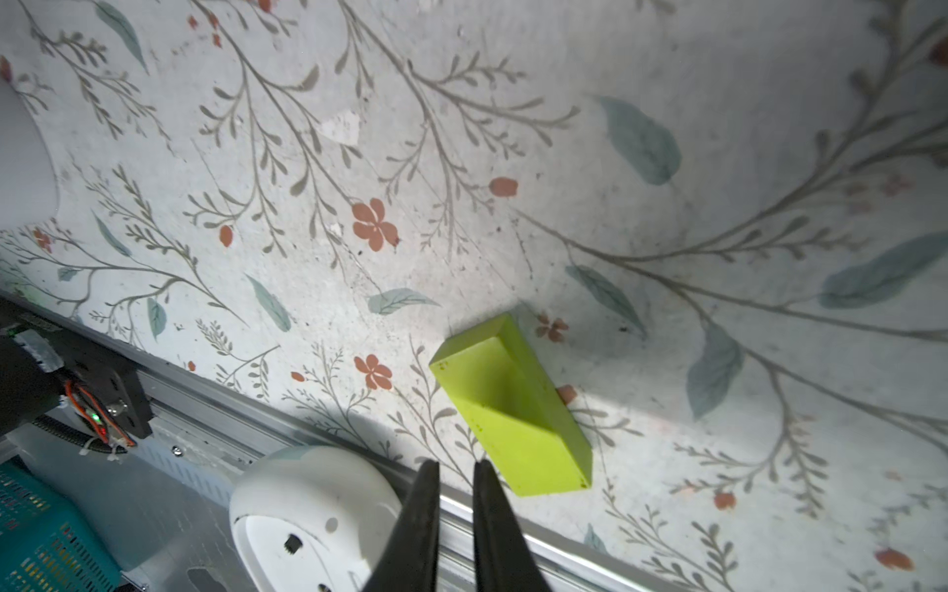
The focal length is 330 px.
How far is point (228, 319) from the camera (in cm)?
17.1
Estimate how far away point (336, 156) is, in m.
0.113
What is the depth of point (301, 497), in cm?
14.3
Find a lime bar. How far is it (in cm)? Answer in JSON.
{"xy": [485, 366], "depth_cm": 10.6}
